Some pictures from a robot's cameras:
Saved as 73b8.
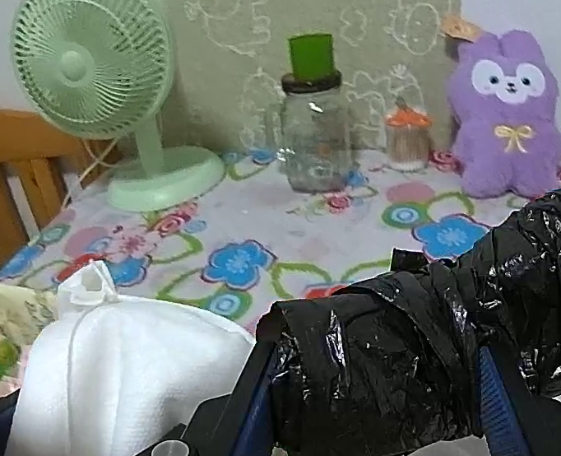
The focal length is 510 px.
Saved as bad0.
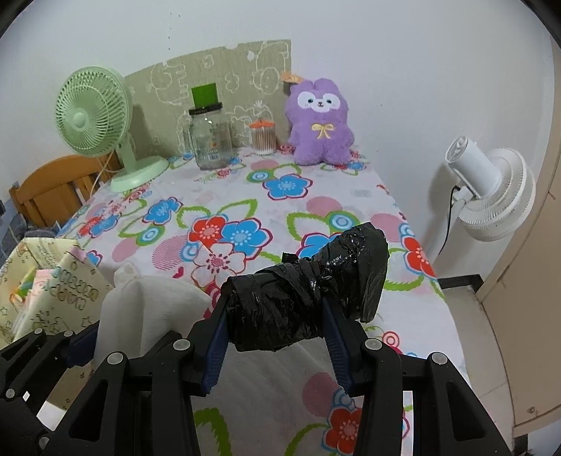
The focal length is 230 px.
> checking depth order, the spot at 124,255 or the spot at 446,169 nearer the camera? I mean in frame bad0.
The spot at 124,255.
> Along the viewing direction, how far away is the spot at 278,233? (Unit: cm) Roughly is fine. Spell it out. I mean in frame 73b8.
Fifty-five centimetres.
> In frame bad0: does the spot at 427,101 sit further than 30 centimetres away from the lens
Yes.
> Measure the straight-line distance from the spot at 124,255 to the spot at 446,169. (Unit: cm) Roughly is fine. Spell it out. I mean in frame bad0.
Eighty-five centimetres.
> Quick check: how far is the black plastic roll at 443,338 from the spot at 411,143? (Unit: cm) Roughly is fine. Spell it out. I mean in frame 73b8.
Fifty-five centimetres.
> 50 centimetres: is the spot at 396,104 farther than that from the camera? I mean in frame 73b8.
Yes.
